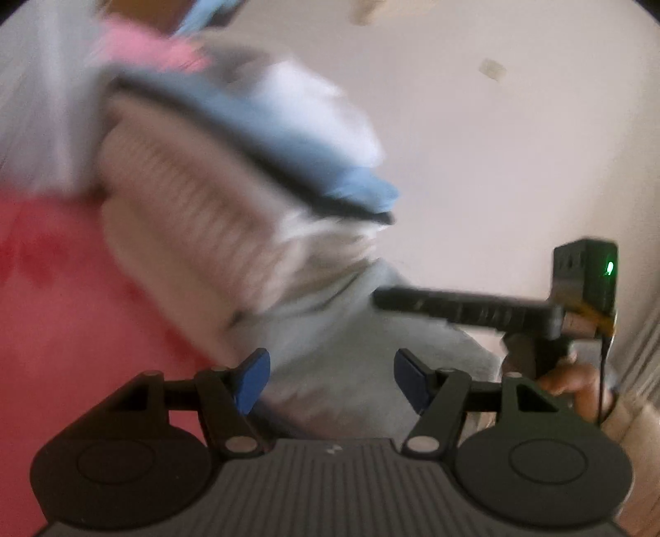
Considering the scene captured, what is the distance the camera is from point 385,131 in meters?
1.126

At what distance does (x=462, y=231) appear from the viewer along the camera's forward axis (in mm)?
1104

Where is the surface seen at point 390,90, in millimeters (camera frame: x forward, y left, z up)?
(1089, -245, 802)

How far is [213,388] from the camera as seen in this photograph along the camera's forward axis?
8.4 cm

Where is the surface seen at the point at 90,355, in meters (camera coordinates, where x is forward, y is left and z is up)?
(0.150, 0.157, -0.047)

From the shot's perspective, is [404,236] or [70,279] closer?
[70,279]

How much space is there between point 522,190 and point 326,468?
127.9cm

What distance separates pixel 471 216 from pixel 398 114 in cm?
50.5

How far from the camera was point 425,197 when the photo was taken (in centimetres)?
112.4

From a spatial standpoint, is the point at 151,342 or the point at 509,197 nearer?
the point at 151,342

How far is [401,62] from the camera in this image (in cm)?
105.1

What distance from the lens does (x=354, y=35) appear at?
1081 millimetres

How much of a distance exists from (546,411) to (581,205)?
1.374m

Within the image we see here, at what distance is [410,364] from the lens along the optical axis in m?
0.113

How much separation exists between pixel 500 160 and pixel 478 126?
16.2 centimetres

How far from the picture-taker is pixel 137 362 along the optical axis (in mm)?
171
